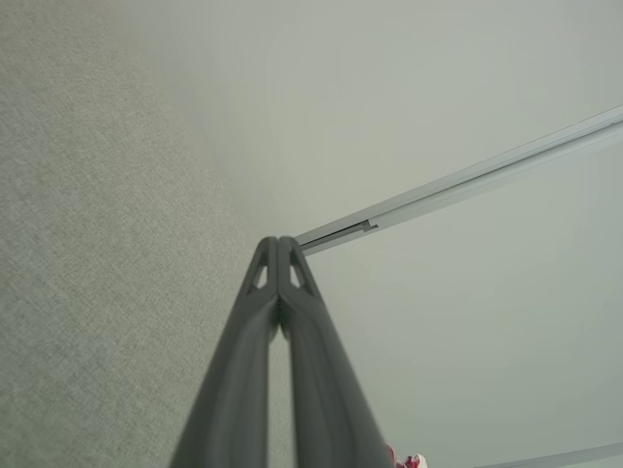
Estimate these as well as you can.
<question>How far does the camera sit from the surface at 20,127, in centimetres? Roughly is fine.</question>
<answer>I'd estimate 18 centimetres.</answer>
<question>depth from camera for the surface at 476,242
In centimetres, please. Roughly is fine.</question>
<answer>71 centimetres or so.</answer>
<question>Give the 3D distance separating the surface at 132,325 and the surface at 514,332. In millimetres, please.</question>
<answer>Close to 842 millimetres.</answer>
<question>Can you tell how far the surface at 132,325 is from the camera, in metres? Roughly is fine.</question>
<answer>Maybe 0.20 metres.</answer>
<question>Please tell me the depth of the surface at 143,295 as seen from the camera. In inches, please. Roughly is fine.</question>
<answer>That's 8 inches.</answer>
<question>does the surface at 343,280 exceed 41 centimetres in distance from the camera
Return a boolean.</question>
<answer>True</answer>
